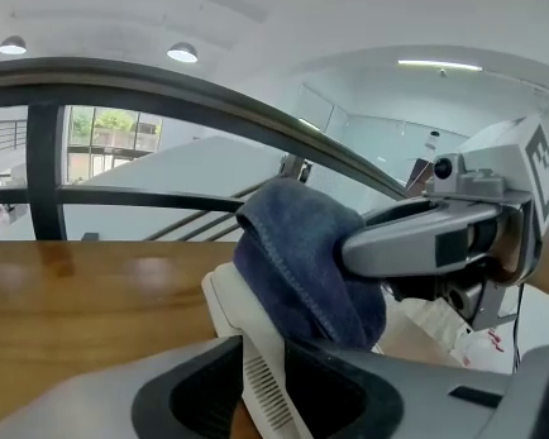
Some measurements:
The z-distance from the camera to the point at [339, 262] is 11.9 centimeters.
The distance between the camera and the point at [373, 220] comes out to 15.1 centimeters.
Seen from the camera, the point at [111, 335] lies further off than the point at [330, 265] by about 2.3 centimeters.
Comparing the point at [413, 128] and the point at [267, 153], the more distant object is the point at [413, 128].
